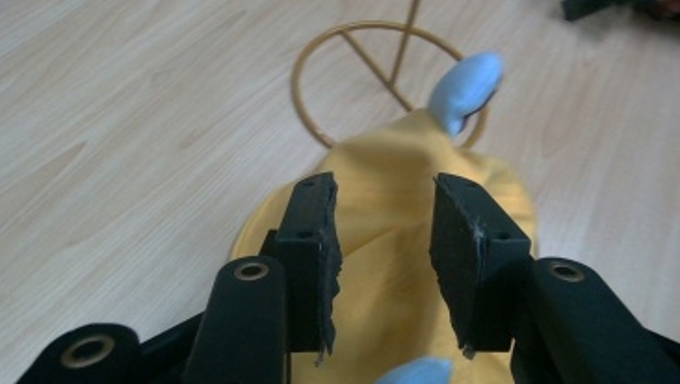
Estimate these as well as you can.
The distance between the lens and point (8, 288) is 228 mm.
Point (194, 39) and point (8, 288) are 221 mm apart.
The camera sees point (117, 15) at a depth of 342 mm.
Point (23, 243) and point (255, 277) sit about 243 mm from each other.
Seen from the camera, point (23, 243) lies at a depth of 240 mm.
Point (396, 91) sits 325 mm from the camera.
